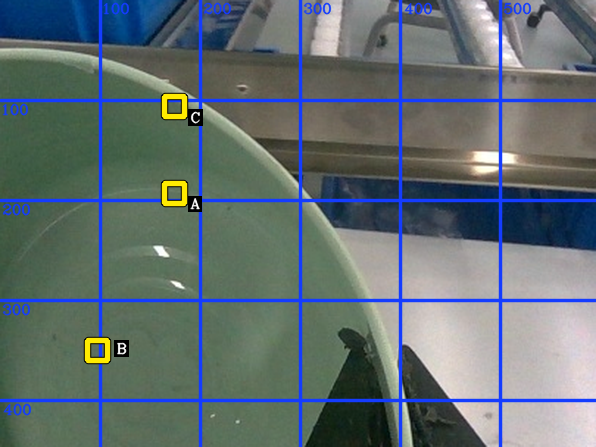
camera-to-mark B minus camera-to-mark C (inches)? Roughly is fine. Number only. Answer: 2
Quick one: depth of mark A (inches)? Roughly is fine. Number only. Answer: 5
